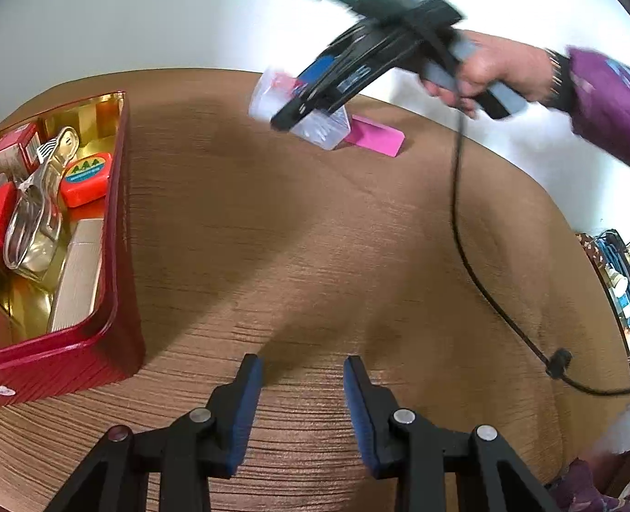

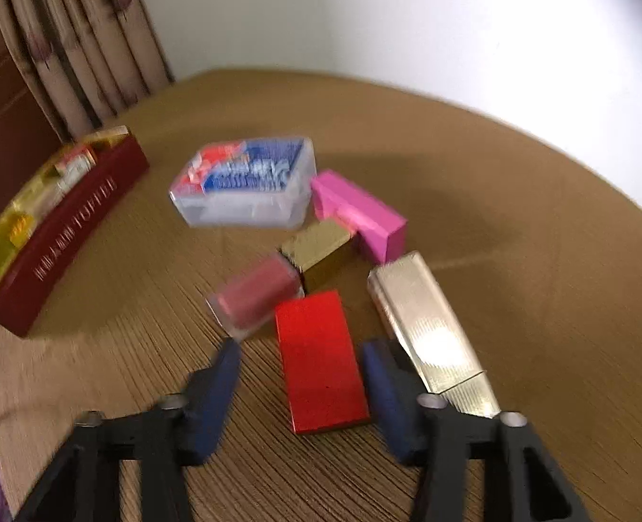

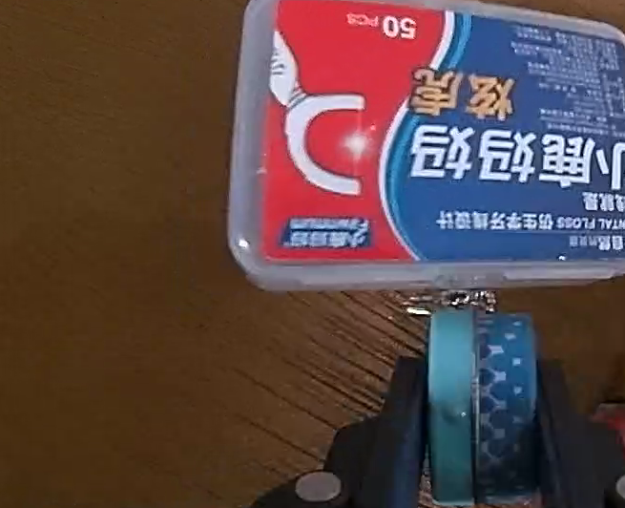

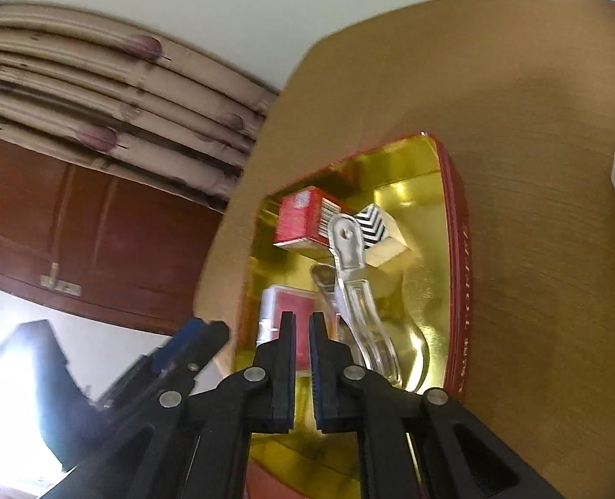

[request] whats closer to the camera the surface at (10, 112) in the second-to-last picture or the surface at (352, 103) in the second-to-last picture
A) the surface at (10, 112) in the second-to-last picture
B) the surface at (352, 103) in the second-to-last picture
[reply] B)
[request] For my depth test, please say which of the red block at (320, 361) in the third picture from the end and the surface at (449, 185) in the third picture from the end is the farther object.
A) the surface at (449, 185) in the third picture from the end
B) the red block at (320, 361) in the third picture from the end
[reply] A)
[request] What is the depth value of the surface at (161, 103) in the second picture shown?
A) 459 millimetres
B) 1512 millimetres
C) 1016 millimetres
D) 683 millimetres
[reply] A)
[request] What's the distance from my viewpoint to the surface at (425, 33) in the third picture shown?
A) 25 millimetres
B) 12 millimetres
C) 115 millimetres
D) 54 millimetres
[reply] C)
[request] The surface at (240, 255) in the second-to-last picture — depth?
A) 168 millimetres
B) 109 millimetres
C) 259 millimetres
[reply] B)
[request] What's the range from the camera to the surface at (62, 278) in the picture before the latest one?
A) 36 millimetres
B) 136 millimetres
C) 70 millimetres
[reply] B)
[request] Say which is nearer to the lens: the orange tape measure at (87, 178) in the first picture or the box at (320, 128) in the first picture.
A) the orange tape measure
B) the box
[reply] A)
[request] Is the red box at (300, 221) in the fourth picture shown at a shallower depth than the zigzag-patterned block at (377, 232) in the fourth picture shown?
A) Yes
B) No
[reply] B)
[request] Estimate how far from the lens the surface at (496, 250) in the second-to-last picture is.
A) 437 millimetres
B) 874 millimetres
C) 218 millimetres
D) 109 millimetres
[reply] D)
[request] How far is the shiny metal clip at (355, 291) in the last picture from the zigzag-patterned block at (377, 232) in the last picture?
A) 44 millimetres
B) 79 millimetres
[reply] A)
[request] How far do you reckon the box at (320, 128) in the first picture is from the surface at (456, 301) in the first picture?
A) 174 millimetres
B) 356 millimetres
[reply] A)
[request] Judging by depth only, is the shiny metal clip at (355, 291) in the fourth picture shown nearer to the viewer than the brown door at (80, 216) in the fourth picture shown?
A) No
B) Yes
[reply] B)
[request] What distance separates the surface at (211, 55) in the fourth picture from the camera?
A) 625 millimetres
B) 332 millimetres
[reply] A)
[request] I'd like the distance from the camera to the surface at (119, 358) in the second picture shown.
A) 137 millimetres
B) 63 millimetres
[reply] A)
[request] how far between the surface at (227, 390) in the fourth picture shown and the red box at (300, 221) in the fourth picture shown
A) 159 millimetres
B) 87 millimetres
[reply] A)
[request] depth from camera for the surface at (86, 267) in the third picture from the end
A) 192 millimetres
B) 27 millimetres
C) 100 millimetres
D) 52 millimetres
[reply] A)
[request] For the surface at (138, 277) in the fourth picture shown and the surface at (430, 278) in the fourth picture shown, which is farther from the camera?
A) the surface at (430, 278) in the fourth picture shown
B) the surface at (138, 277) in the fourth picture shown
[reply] B)
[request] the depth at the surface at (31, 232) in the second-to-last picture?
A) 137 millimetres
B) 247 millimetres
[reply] A)
